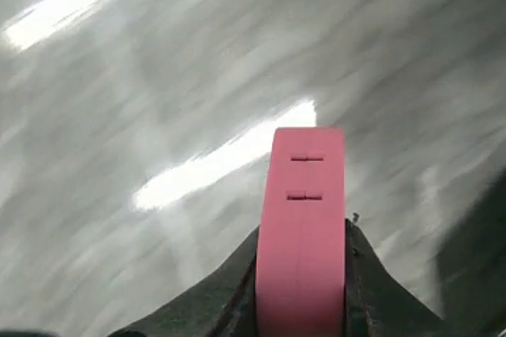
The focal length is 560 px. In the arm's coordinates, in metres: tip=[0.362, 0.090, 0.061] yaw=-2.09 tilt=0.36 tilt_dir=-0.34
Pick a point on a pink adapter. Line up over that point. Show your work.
Pink adapter: at (299, 265)
Going straight down, the gripper lands at: (308, 239)
Gap right in the image ≈ 0.003 m
Gap up in the image ≈ 0.019 m, after correcting for the viewing angle (in raw pixels, the point is below the landing spot)
Image right, in the arm's axes = (cos(yaw), sin(yaw)) = (cos(-2.09), sin(-2.09)) = (-0.496, -0.868)
Image up, in the arm's axes = (-sin(yaw), cos(yaw)) = (0.868, -0.496)
Move = gap right × image right + gap up × image up = 0.003 × (-0.496, -0.868) + 0.019 × (0.868, -0.496) = (0.015, -0.012) m
Goal = tip + move = (0.362, 0.090) + (0.015, -0.012) = (0.377, 0.078) m
Length of the move = √(0.015² + (-0.012)²) = 0.019 m
Lined up to begin with (within 0.02 m)? 0.019 < 0.02, so yes
